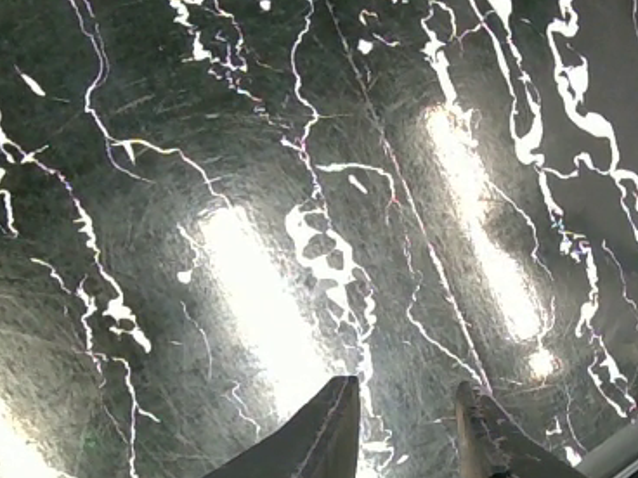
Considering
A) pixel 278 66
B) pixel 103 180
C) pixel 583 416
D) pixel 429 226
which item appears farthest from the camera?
pixel 583 416

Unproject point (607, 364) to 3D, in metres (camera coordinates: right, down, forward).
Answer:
(0.169, 0.073, 0.374)

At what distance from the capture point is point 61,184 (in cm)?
29.5

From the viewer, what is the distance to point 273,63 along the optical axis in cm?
31.9

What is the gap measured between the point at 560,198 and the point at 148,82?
0.710ft

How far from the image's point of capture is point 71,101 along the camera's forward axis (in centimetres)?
29.6

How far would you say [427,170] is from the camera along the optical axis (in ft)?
1.116

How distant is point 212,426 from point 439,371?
117mm

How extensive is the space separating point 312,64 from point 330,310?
0.115 meters

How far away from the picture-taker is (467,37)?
1.134 feet

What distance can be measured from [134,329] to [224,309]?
0.039m

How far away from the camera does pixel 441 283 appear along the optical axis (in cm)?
34.3

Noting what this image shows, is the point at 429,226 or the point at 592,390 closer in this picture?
the point at 429,226

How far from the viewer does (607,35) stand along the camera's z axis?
37.0cm

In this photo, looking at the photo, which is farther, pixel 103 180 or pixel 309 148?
pixel 309 148

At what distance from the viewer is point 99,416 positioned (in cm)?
29.9

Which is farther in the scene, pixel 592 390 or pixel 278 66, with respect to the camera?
pixel 592 390

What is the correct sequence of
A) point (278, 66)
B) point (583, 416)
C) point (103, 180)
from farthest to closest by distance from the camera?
point (583, 416)
point (278, 66)
point (103, 180)

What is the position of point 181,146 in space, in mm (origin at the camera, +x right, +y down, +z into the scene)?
(-58, -39, 308)

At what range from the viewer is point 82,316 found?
0.974 feet

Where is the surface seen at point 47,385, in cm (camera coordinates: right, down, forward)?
(-11.2, 6.1, 29.3)

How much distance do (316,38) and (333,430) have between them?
252 millimetres

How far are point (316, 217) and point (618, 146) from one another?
0.184 meters
